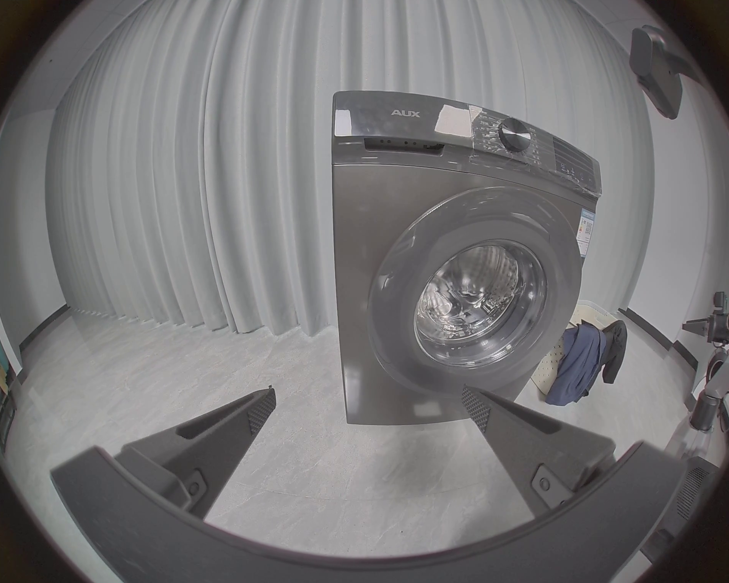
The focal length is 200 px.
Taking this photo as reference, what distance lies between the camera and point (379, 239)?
0.323m

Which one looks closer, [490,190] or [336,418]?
[490,190]

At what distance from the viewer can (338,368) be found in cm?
82.6

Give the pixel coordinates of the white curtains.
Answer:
(188, 188)

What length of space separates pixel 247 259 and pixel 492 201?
99.7 centimetres

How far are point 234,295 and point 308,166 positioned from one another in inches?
27.56

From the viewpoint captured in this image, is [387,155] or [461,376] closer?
[387,155]

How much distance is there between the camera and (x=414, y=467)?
45.7 cm

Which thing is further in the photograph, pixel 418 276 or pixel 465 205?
pixel 418 276

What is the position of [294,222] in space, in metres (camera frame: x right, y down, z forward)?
(-0.288, -0.286, 0.772)

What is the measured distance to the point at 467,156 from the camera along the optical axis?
9.88 inches

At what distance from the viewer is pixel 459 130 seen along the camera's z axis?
232 millimetres

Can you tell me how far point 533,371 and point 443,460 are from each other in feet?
1.277

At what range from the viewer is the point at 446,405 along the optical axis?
525 mm

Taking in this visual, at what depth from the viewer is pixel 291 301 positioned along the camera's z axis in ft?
3.315

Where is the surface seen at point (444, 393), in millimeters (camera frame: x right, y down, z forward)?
(194, 248, 433)

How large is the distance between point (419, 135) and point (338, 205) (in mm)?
163

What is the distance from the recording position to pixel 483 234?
288 millimetres
